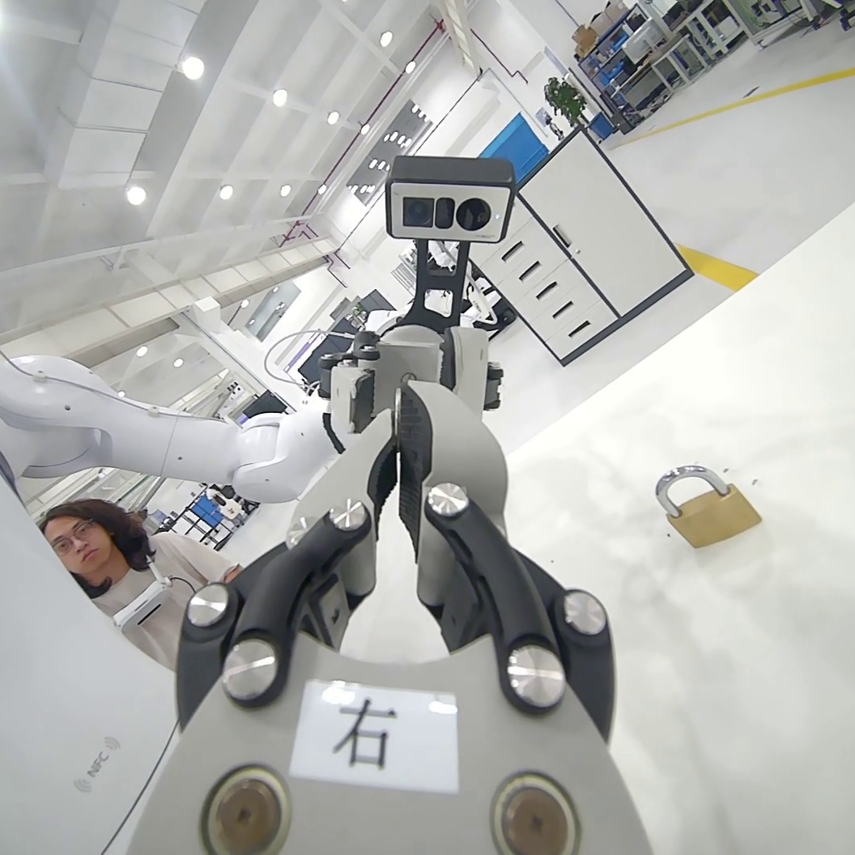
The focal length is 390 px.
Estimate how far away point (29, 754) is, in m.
0.239
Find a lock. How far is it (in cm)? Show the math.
Pixel: (713, 516)
Edge pixels: (679, 531), (727, 483)
Apparent size = sqrt((727 - 679)^2 + (531 - 483)^2) = 68 px
Physical size: about 4.1 cm
Distance from the camera = focal length * physical size / apparent size = 390 * 4.1 / 68 = 23.5 cm
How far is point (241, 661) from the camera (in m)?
0.061
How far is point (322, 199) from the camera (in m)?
5.778
